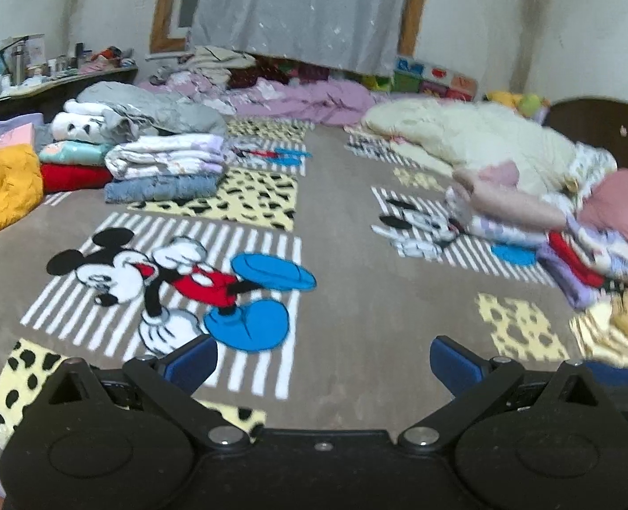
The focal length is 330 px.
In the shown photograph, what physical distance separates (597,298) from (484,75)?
171.3cm

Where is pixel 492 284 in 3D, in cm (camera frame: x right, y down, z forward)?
(30.0, 4.8, 49.9)

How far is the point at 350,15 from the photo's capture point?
1397mm

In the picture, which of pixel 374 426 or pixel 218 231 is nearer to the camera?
pixel 374 426

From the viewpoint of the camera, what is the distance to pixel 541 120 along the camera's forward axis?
4.100 feet

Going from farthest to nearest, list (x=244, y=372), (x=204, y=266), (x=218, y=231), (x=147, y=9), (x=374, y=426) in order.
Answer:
(x=147, y=9) > (x=218, y=231) > (x=204, y=266) > (x=244, y=372) > (x=374, y=426)

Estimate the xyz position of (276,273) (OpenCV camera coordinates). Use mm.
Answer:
(-50, 24, 438)

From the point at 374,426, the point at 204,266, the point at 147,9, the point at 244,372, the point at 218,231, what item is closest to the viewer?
the point at 374,426

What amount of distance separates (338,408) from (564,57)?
196.3cm

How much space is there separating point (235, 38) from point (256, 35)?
113 millimetres

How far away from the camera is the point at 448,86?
162.6 cm

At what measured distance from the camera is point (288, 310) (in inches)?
15.09

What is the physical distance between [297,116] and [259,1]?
784mm

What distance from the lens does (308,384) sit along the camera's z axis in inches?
11.95

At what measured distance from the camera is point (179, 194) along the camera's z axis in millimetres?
563

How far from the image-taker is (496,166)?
34.42 inches

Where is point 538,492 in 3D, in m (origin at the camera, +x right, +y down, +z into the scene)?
(0.038, 0.041, 0.035)

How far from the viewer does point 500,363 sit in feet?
0.289

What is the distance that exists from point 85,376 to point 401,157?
44.61 inches

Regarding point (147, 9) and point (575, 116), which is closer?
point (575, 116)

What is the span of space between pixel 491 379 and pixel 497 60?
2171mm

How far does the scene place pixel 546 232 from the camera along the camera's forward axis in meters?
0.588

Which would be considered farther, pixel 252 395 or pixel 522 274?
pixel 522 274
